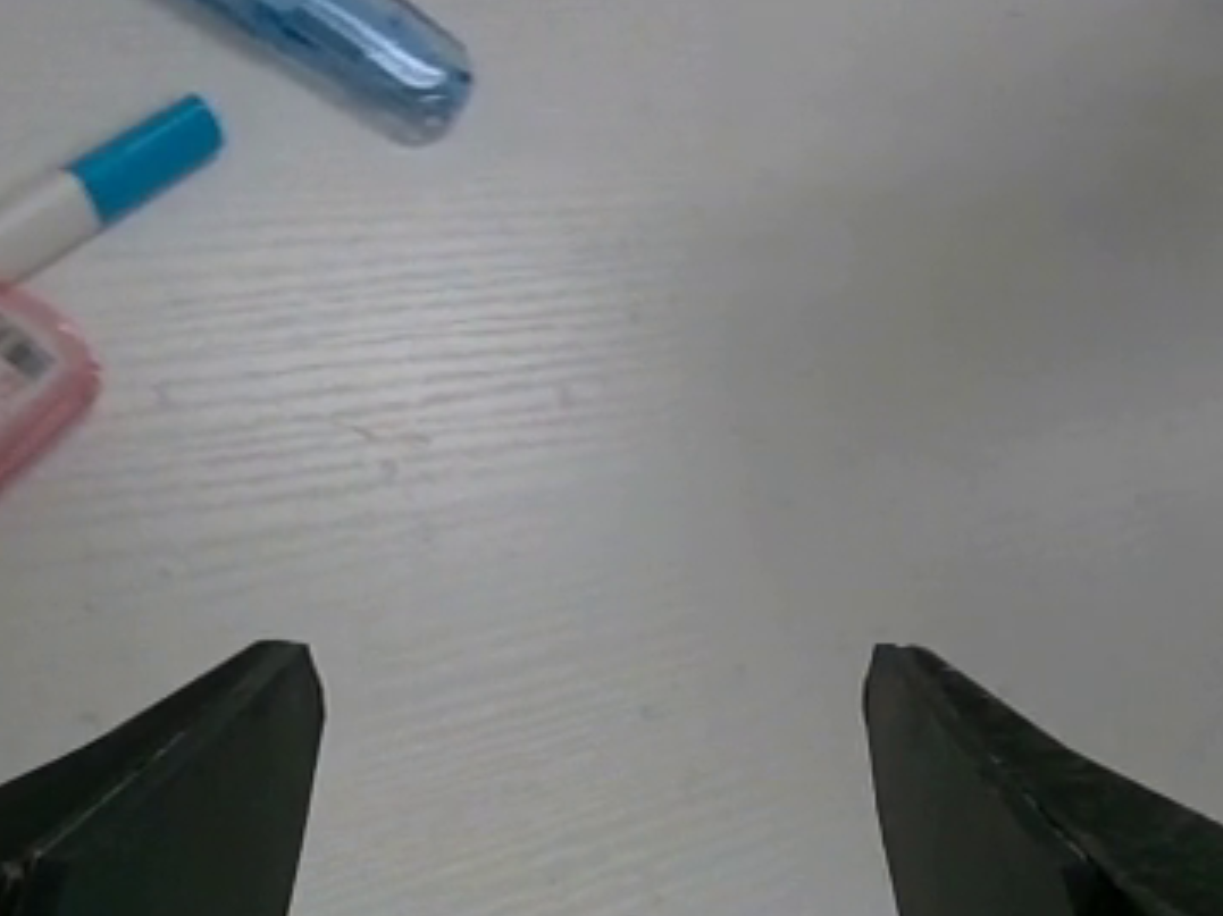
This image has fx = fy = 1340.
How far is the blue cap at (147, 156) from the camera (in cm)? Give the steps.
True span ≈ 2.8 cm
Endpoints: (89, 195), (212, 115)
Apparent span = √((212 - 89)² + (195 - 115)²) = 147 px
Depth = focal length × true span / apparent span = 1340 × 2.8 / 147 = 25.5 cm
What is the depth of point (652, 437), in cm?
28.8
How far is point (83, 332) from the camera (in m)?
0.25
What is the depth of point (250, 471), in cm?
25.5
